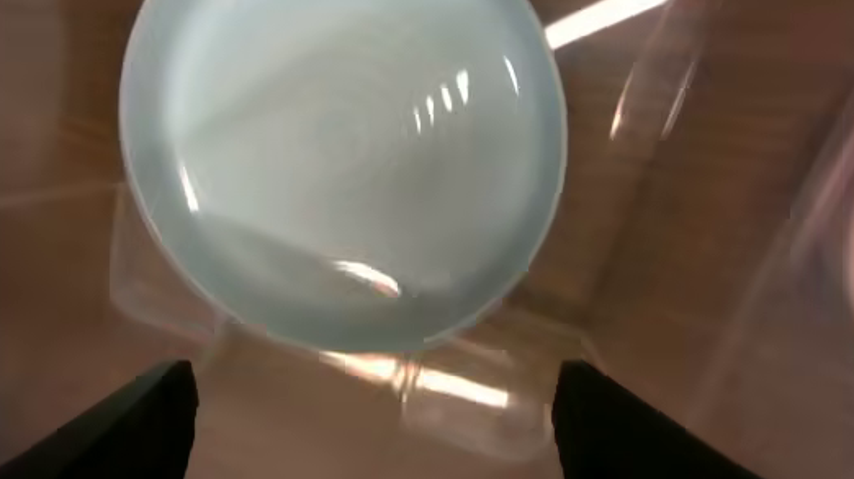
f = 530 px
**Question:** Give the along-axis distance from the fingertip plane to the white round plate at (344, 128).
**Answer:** About 0.136 m.

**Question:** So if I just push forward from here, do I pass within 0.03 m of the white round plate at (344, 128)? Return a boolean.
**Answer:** True

